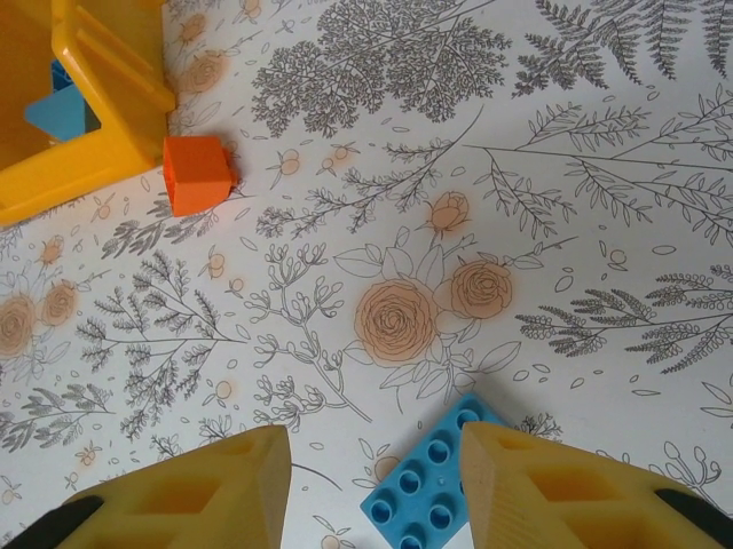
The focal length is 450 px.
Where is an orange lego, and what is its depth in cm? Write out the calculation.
Position in the image: (199, 176)
Edges: (200, 136), (200, 212)
Span in the image = 212 - 136 = 76 px
Actual span ≈ 4.1 cm
Depth = focal length × actual span / span in the image = 450 × 4.1 / 76 = 24.3 cm
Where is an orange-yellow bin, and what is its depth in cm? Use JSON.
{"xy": [105, 42], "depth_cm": 22.8}
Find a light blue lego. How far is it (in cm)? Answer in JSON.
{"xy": [418, 509], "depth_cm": 16.8}
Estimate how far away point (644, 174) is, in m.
0.18
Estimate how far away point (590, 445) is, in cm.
17.1
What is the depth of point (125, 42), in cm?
24.9
